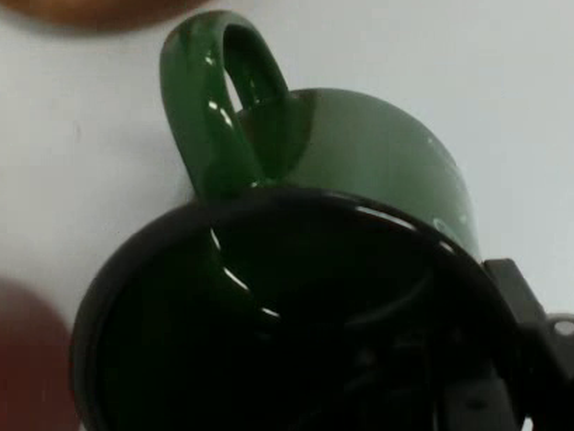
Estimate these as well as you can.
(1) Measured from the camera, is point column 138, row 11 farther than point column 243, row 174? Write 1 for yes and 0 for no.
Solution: 1
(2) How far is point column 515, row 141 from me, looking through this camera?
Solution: 11.7 inches.
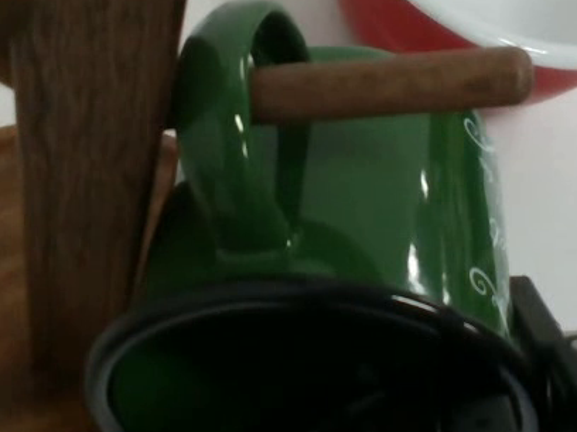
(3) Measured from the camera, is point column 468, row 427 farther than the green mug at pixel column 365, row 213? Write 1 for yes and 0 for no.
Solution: 0
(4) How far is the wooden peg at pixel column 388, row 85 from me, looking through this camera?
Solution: 5.7 inches.
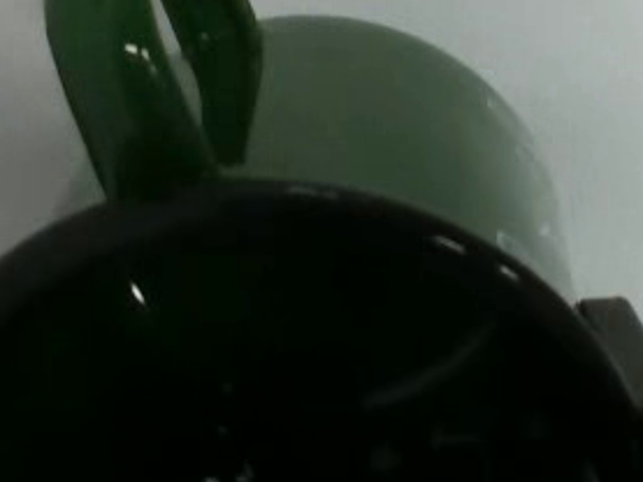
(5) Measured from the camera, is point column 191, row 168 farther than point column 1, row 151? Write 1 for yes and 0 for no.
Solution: 0
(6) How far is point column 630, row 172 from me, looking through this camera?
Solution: 9.6 inches.
